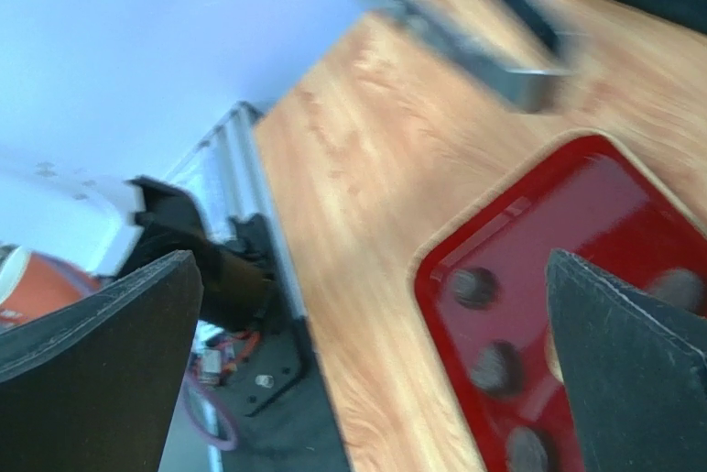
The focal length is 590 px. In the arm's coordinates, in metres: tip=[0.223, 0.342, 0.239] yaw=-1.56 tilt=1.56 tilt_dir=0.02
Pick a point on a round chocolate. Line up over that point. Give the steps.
Round chocolate: pixel (531, 461)
Going straight down, the gripper lands at: (651, 457)
Error right in the image ≈ -0.056 m
Error up in the image ≈ 0.005 m
Image right, in the arm's axes = (cos(yaw), sin(yaw)) = (cos(-1.56), sin(-1.56)) = (0.011, -1.000)
Image up, in the arm's axes = (-sin(yaw), cos(yaw)) = (1.000, 0.011)
Move = error right × image right + error up × image up = -0.056 × (0.011, -1.000) + 0.005 × (1.000, 0.011) = (0.004, 0.056) m
Target = tip + move = (0.223, 0.342) + (0.004, 0.056) = (0.227, 0.398) m
Distance to move = √(0.004² + 0.056²) = 0.056 m
Lined up already (within 0.02 m)? 0.056 ≥ 0.02, so no
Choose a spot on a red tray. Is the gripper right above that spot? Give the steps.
Red tray: pixel (588, 204)
Going straight down, the gripper lands at: (651, 457)
Error right in the image ≈ 0.006 m (as if seen from straight overhead; perspective puts the point's pixel left of the landing spot)
Error up in the image ≈ 0.148 m
Image right, in the arm's axes = (cos(yaw), sin(yaw)) = (cos(-1.56), sin(-1.56)) = (0.011, -1.000)
Image up, in the arm's axes = (-sin(yaw), cos(yaw)) = (1.000, 0.011)
Move = error right × image right + error up × image up = 0.006 × (0.011, -1.000) + 0.148 × (1.000, 0.011) = (0.148, -0.004) m
Target = tip + move = (0.223, 0.342) + (0.148, -0.004) = (0.371, 0.338) m
Distance to move = √(0.148² + (-0.004)²) = 0.148 m
Lined up (within 0.02 m)? 0.148 ≥ 0.02, so no
